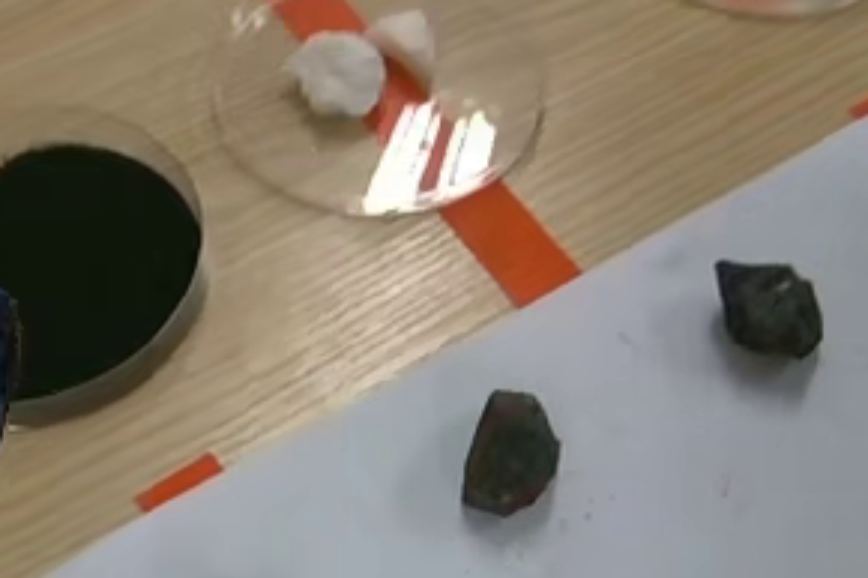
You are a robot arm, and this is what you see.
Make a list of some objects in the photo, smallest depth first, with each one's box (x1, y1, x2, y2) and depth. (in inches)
1. dark gray rock: [461, 389, 560, 518]; 10.0 in
2. dark gray rock: [715, 261, 823, 359]; 10.7 in
3. white chunk: [284, 33, 386, 117]; 12.4 in
4. white chunk: [365, 9, 437, 84]; 12.8 in

